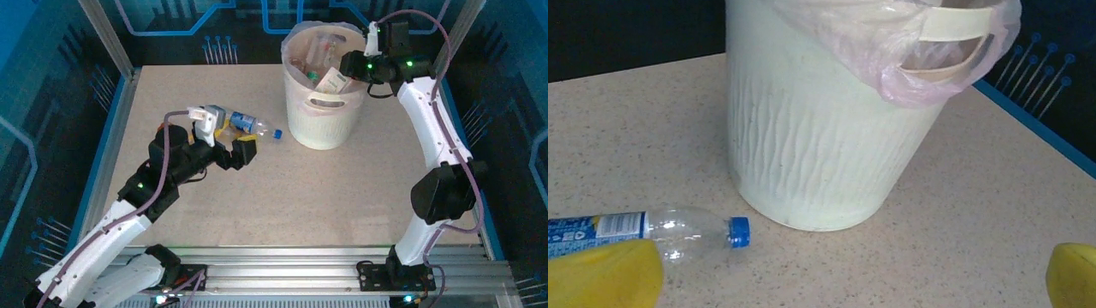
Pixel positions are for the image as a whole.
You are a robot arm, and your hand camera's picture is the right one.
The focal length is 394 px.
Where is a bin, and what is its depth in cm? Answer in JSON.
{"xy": [817, 138], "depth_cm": 33.9}
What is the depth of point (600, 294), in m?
0.074
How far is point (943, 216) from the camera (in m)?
0.523
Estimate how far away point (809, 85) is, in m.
0.303
